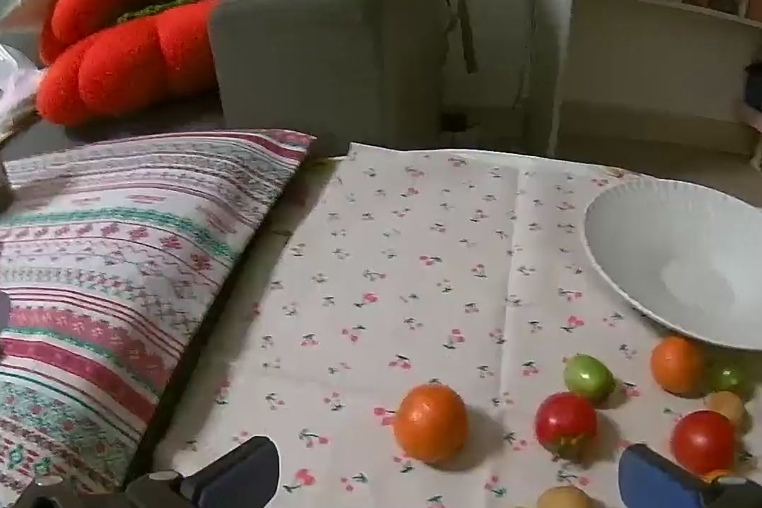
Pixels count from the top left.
one word, left or right: which side of the patterned cushion at (122, 239) is the red tomato at (704, 435) on in the picture? Format: JSON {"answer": "right"}
In relation to the red tomato at (704, 435), is the green tomato at (585, 377) right or left in the image? Format: JSON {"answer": "left"}
Moving the large orange mandarin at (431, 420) horizontally to reach the green tomato at (585, 377): right or left? Format: JSON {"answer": "right"}
Based on the image, is the large orange mandarin less than 1.8 centimetres across? Format: JSON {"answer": false}
In the image, does the green tomato at (585, 377) appear up or down from the patterned cushion at (122, 239)? Format: JSON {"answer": "down"}
Which vertical direction in the image is the patterned cushion at (122, 239) from the red tomato at (704, 435)? Answer up or down. Format: JSON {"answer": "up"}
